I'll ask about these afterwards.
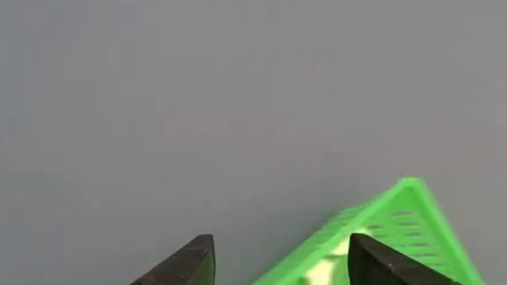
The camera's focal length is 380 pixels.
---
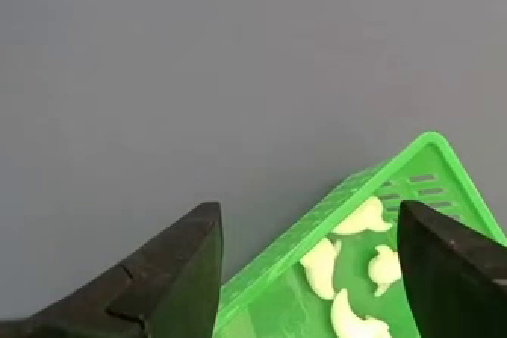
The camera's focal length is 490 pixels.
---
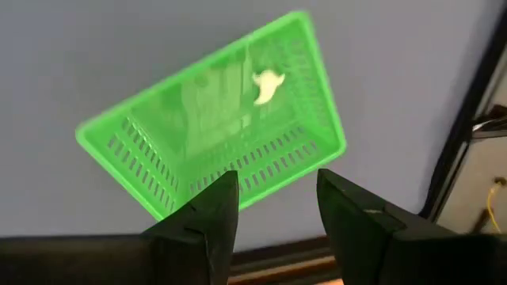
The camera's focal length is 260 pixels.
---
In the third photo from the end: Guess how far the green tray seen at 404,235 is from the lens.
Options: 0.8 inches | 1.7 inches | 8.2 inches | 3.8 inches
8.2 inches
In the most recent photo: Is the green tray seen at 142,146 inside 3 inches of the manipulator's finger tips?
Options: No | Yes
No
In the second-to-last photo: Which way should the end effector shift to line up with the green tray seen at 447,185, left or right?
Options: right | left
right
